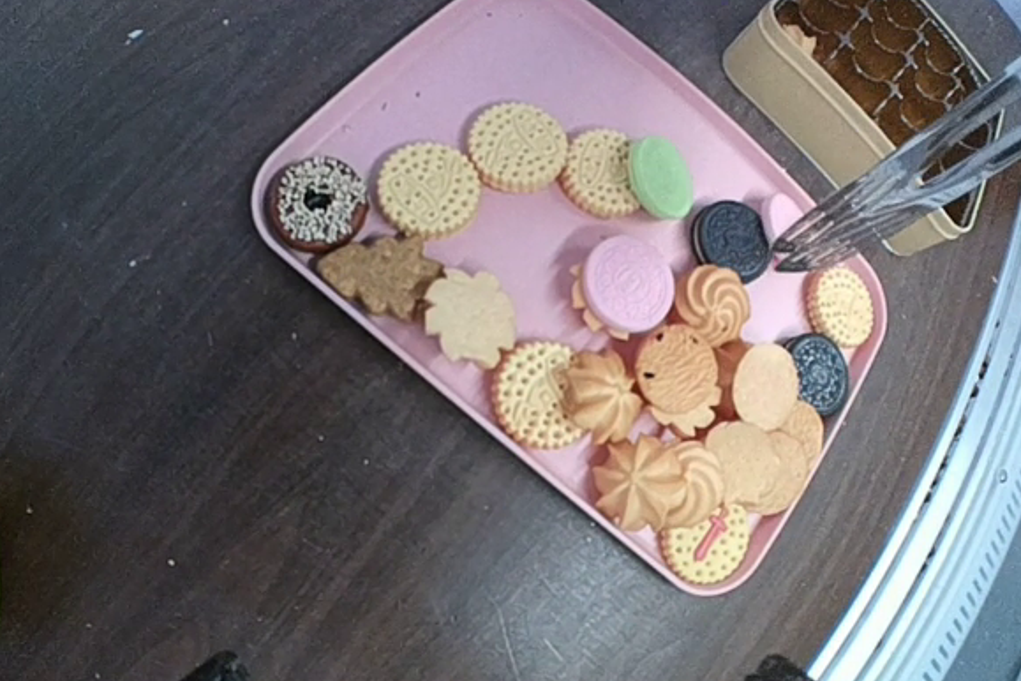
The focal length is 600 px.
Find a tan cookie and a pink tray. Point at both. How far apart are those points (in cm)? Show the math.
Tan cookie: at (429, 186), depth ≈ 25.8 cm
Pink tray: at (522, 37), depth ≈ 28.6 cm
Difference across the image ≈ 11.0 cm
Depth difference = 28.6 - 25.8 = 2.8 cm
Total distance = sqrt(difference across the image^2 + depth difference^2) = sqrt(11.0^2 + 2.8^2) = 11.4 cm
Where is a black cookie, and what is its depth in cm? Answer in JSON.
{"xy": [727, 230], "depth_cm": 28.3}
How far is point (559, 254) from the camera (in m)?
0.276
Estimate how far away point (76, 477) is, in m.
0.229
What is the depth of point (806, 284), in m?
0.302
